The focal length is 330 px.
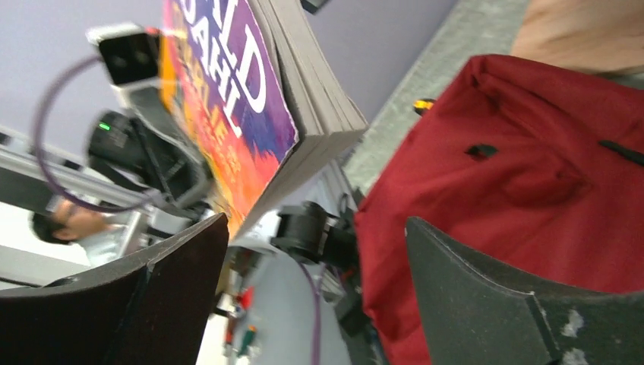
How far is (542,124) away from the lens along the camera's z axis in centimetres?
28.1

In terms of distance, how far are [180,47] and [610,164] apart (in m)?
0.289

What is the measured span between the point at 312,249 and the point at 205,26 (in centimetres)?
39.0

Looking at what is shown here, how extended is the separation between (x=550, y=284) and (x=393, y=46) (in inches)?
27.69

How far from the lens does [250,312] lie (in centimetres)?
88.0

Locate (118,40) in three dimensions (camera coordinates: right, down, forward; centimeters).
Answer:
(-16.6, -11.1, 25.8)

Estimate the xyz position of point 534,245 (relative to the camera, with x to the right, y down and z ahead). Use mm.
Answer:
(150, 47, 237)

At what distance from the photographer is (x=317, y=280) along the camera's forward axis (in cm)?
64.4

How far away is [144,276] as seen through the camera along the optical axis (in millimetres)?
82

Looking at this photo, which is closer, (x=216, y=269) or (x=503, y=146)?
(x=216, y=269)

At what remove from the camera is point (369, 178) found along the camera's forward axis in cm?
64.5

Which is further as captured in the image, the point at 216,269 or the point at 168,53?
the point at 168,53

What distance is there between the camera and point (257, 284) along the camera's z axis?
35.89 inches

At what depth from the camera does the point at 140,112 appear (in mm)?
251

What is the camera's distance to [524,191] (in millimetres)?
243

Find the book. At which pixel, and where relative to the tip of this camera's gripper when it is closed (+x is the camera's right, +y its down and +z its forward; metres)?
(228, 99), offset (-0.035, -0.052, -0.013)

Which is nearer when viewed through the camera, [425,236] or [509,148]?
[425,236]

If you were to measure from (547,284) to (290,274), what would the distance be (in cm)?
72.9
